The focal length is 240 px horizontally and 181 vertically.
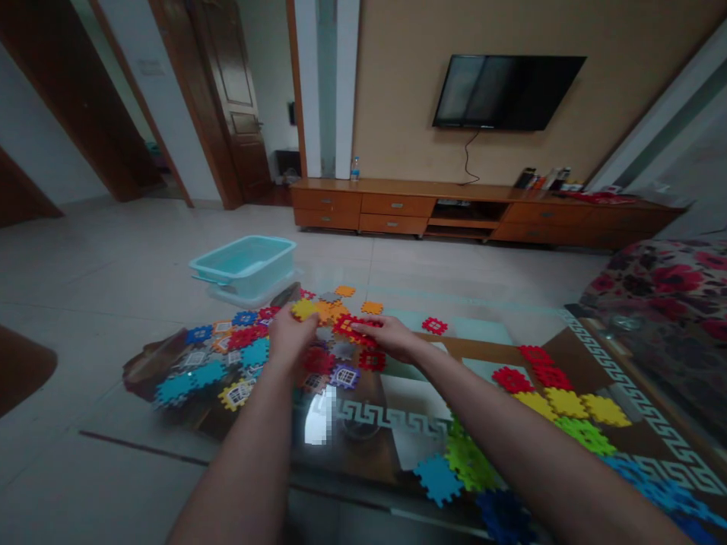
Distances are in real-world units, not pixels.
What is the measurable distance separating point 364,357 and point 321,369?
0.302 ft

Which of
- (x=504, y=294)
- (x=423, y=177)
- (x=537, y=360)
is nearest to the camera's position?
(x=537, y=360)

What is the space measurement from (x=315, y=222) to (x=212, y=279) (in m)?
1.549

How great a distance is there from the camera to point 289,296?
0.790 meters

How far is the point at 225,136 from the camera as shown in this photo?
1954mm

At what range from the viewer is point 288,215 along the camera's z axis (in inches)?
109.05

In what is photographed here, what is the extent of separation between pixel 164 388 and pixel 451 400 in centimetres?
47.8

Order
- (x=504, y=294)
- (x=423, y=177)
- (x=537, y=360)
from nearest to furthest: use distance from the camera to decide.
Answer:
(x=537, y=360) < (x=504, y=294) < (x=423, y=177)

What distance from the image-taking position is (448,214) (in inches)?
76.89

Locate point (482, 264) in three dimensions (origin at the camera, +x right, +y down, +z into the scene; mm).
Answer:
(852, -81, 1776)

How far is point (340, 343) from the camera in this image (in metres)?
0.512

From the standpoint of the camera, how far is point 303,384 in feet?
1.395

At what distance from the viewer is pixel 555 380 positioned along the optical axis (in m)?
0.482

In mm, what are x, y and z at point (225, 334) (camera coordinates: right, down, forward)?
(-309, 182, 506)

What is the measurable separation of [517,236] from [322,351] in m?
1.825

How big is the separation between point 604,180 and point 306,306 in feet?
8.217

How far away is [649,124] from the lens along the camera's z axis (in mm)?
1488

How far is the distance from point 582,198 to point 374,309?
198.5cm

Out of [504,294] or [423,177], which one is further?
[423,177]

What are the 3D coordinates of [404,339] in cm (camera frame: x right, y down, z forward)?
(6.2, 13.8, 37.7)

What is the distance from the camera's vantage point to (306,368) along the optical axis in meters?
0.443

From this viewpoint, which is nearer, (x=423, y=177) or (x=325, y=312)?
(x=325, y=312)
